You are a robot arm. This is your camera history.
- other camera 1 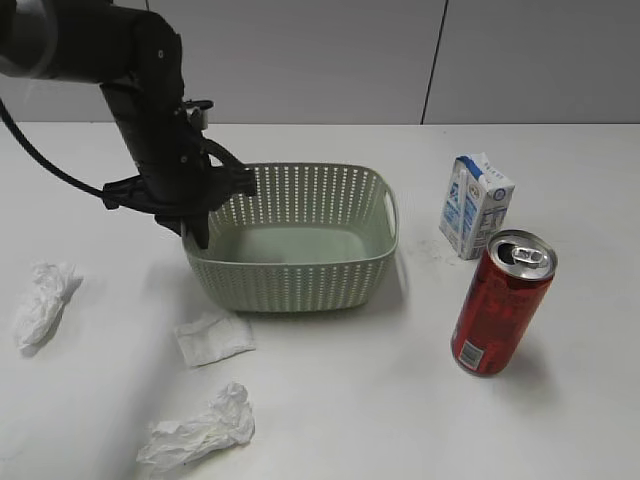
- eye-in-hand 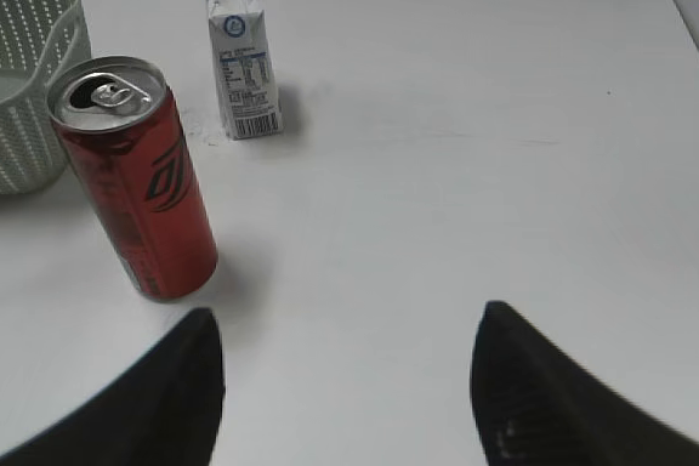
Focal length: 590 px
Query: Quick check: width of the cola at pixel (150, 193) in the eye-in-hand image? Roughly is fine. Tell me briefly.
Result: Roughly 2 inches.
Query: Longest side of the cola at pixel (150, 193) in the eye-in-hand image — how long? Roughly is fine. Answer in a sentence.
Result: It's 6 inches long.
